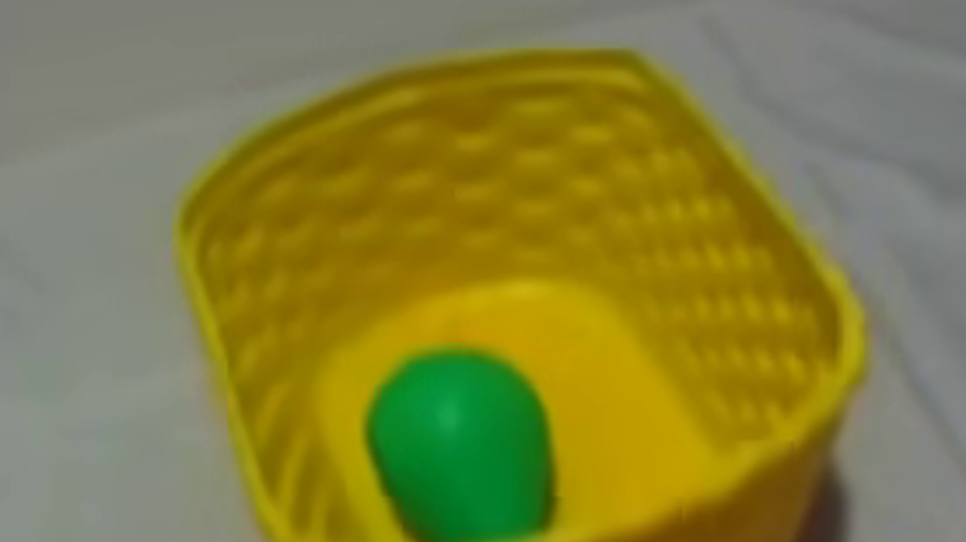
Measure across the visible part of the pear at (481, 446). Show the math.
Physical size: about 5.6 cm
Endpoints: (371, 460), (549, 438)
Size in pixels = sqrt((549 - 371)^2 + (460 - 438)^2) = 179 px
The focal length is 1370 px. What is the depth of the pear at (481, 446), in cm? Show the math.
Distance = focal length * physical size / size in pixels = 1370 * 5.6 / 179 = 42.9 cm
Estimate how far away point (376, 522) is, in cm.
46.6
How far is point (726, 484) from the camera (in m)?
0.329
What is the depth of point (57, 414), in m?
0.538
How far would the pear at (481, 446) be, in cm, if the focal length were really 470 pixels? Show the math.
Distance = focal length * physical size / size in pixels = 470 * 5.6 / 179 = 14.7 cm
